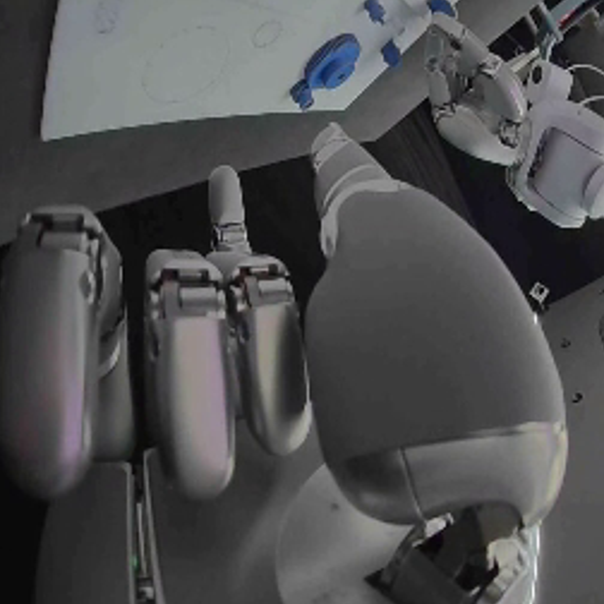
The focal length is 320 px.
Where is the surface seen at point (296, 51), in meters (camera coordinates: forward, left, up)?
(0.232, 0.005, 0.166)

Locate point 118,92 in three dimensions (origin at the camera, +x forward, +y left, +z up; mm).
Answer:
(160, 115, 98)

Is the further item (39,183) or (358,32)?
(358,32)

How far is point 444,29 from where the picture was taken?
24.6cm

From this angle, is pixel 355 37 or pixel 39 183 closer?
pixel 39 183

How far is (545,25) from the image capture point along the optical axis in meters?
0.92

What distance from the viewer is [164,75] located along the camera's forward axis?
0.17 metres

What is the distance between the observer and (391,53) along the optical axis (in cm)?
30.3

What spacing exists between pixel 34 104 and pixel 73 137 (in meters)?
0.04

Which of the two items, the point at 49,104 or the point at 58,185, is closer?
the point at 49,104

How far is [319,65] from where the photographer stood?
256 mm

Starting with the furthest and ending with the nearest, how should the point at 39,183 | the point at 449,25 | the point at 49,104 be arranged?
the point at 449,25 → the point at 39,183 → the point at 49,104

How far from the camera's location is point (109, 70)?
14.1 centimetres

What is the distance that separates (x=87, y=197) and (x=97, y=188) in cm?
1.2

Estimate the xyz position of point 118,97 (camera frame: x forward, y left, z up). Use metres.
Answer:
(0.164, 0.117, 0.098)

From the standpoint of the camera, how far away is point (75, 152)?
7.41 inches

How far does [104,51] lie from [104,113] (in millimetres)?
48

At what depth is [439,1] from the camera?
0.24 meters

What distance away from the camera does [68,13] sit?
3.77 inches

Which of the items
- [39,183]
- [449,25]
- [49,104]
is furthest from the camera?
[449,25]

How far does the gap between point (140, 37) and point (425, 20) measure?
0.33m

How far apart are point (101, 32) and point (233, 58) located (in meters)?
0.10

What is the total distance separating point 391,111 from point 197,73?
1.847ft
